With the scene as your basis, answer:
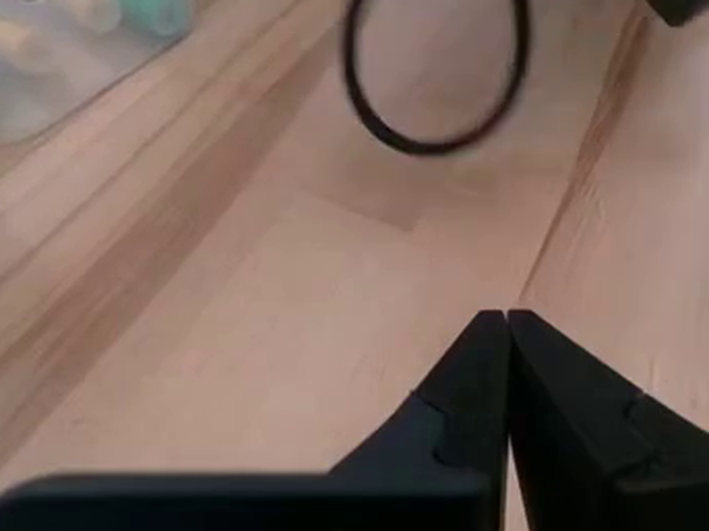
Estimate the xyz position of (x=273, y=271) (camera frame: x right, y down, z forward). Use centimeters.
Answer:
(-2.7, 0.2, 24.4)

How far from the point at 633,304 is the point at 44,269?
206mm

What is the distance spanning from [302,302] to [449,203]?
0.07 meters

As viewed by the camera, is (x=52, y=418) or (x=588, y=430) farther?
(x=52, y=418)

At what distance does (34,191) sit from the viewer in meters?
0.27

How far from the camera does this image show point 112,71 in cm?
30.8

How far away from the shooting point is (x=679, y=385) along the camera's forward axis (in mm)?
206

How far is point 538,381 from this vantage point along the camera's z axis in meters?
0.08

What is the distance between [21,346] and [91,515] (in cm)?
21.5

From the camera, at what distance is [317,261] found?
245 millimetres

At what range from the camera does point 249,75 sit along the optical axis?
1.027ft

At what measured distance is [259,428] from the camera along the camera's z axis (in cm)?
20.8

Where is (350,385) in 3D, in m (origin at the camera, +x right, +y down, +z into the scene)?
(0.000, 0.037, 0.215)

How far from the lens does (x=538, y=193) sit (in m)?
0.26

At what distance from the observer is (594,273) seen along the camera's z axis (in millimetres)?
234

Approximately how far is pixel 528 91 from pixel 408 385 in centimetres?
15.7

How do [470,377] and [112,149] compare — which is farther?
[112,149]

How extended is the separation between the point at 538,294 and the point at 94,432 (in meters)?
0.15

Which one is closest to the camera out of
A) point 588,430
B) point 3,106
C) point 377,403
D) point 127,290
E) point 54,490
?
point 54,490

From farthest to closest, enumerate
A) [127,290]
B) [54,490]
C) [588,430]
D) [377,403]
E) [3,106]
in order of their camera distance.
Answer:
[3,106] → [127,290] → [377,403] → [588,430] → [54,490]

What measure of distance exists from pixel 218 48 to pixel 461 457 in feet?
0.99

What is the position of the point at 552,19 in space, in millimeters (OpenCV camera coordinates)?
(103, -128, 330)

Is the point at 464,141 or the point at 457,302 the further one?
the point at 464,141
